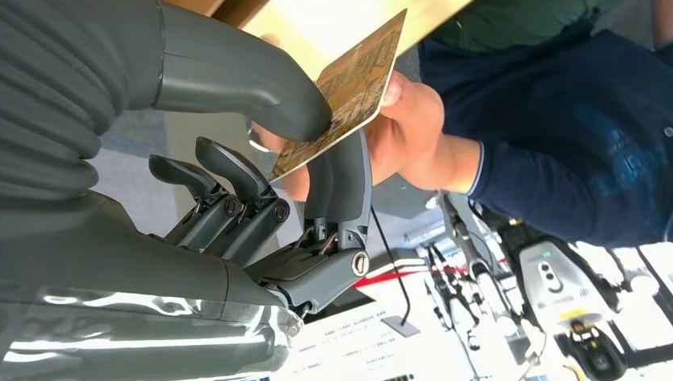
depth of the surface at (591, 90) 0.573 m
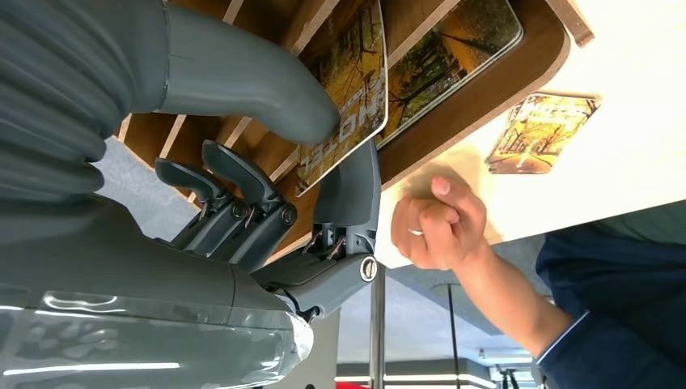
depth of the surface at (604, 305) 0.563 m
